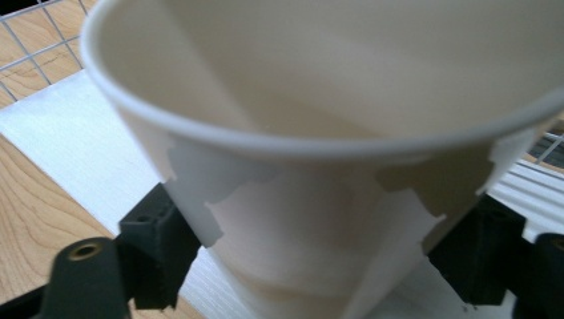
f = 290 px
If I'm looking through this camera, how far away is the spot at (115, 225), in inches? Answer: Roughly 5.4 inches.
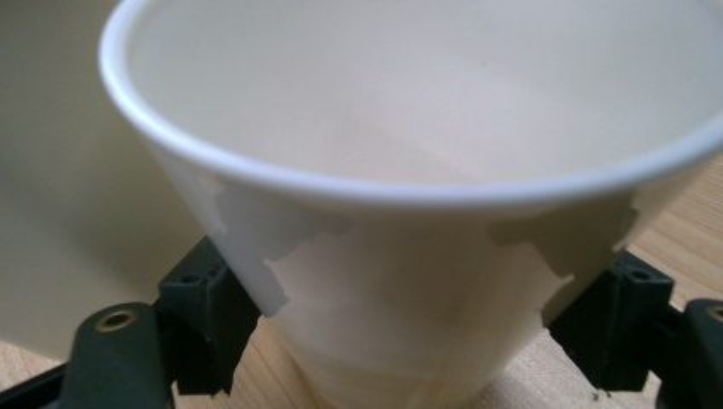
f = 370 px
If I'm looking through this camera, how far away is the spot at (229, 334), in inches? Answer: Roughly 2.9 inches.
